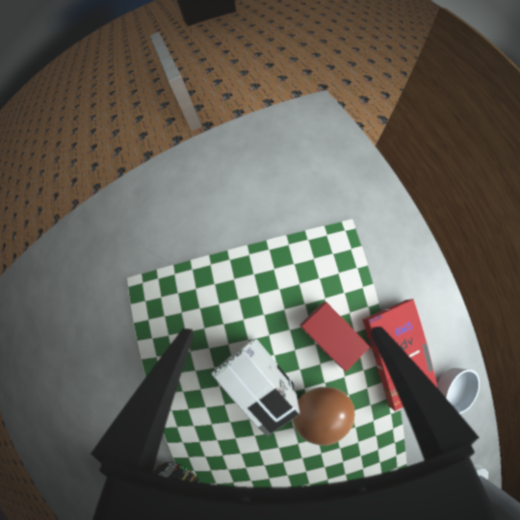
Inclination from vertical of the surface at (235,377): 90°
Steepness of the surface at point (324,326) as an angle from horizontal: 0°
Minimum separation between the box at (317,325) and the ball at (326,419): 0.02 meters
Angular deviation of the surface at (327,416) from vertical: 67°
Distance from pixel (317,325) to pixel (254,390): 0.10 meters
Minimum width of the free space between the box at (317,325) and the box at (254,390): 0.05 meters
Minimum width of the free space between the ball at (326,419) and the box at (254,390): 0.01 meters
